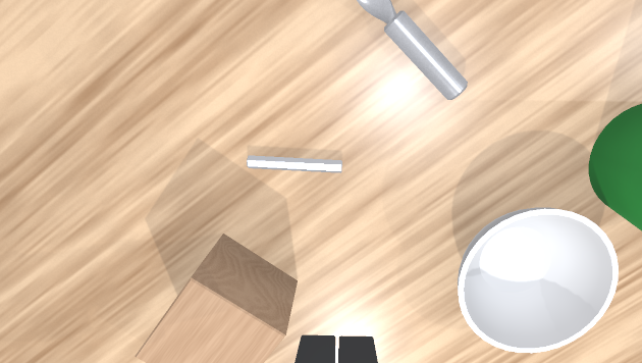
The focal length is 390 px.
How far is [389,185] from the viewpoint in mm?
213

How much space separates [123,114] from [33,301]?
129 millimetres

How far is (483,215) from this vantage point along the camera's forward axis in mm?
215

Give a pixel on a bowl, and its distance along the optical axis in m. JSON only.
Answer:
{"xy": [536, 279], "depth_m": 0.219}

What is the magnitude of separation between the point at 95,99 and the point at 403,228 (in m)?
0.177

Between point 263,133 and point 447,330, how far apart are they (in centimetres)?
16.2

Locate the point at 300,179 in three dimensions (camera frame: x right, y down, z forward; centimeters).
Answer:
(-1.1, -0.1, 21.5)

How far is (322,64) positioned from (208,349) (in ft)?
0.483

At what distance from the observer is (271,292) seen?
0.673 ft

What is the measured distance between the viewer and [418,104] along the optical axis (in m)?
0.200

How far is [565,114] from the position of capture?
0.197 m

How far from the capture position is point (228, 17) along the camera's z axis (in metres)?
0.195

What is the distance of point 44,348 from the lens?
9.93 inches

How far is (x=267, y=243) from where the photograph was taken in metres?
0.226

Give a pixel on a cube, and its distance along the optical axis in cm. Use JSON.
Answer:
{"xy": [222, 322], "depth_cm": 18.2}

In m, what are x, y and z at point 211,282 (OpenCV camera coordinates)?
(-0.049, 0.046, 0.183)
